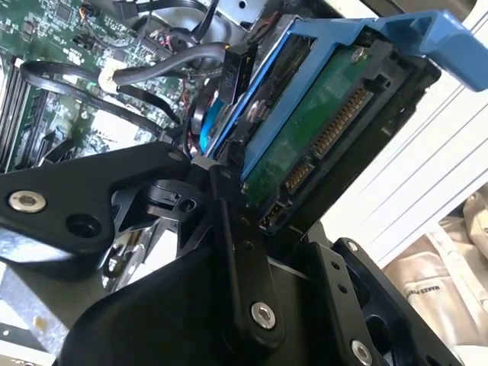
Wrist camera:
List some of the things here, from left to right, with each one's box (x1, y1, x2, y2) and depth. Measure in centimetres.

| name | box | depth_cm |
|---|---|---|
| green circuit board | [0, 0, 199, 171] | 28.8 |
| black cable | [21, 61, 162, 136] | 17.0 |
| black cable | [82, 12, 152, 50] | 29.2 |
| black cable | [113, 43, 227, 85] | 12.1 |
| black cable | [117, 85, 181, 124] | 20.3 |
| black cable | [130, 15, 168, 33] | 29.1 |
| black cable | [191, 0, 219, 42] | 22.2 |
| black cable connector | [219, 43, 258, 104] | 11.3 |
| green circuit board | [244, 47, 371, 207] | 10.8 |
| beige bag | [384, 187, 488, 365] | 53.3 |

